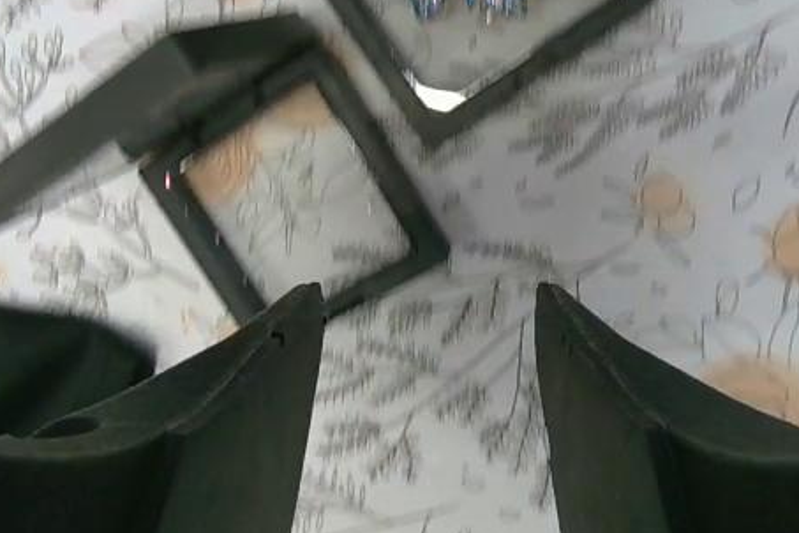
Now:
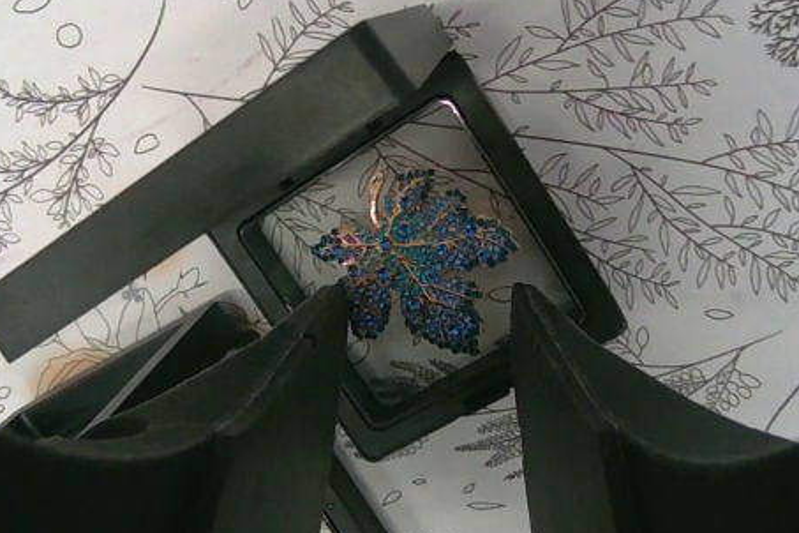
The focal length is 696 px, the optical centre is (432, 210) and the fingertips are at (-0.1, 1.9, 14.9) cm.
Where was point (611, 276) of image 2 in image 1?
out of view
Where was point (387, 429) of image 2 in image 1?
[445, 119]
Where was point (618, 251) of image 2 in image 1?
out of view
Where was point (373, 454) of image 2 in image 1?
[435, 141]
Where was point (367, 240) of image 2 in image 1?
out of view
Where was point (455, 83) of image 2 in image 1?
out of view
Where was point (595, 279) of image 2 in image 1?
out of view
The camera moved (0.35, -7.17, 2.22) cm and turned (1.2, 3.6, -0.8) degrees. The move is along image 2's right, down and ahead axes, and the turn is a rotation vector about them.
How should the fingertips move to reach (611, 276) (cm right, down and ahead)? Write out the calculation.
Match in image 1: out of view, so can't triangulate
Depth ≈ 15.5 cm
Right of the camera = (x − centre x) × depth ÷ focal length = (611 − 432) × 15.5 ÷ 696 = 4.0 cm
Down from the camera = (y − centre y) × depth ÷ focal length = (276 − 210) × 15.5 ÷ 696 = 1.5 cm
Offset = (right, down, depth) − fingertips = (4.0, 1.5, 15.5) − (-0.1, 1.9, 14.9) = (4.1, -0.4, 0.6) cm
Is that point where the fingertips would close? maybe
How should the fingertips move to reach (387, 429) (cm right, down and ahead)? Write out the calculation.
Match in image 1: (445, 119)
Lens distortion: small
With the camera's turn undone = (445, 119) rotated by (-1.2, -3.6, 0.8) degrees = (402, 134)
Shift in y = 134 − 429 = -295 px
Pixels from centre = 134 − 210 = -76 px
Depth = (focal length × move down − pixels from centre × move ahead) ÷ shift = (696 × (-7.17) − (-76) × 2.22) ÷ (-295) = (-4990.32 − (-168.72)) ÷ (-295) = -4821.6 ÷ (-295) = 16.3 cm
Right of the camera = (x − centre x) × depth ÷ focal length = (387 − 432) × 16.3 ÷ 696 = -1.1 cm
Down from the camera = (y − centre y) × depth ÷ focal length = (429 − 210) × 16.3 ÷ 696 = 5.1 cm
Offset = (right, down, depth) − fingertips = (-1.1, 5.1, 16.3) − (-0.1, 1.9, 14.9) = (-1.0, 3.2, 1.4) cm
Is that point where the fingertips would close? no
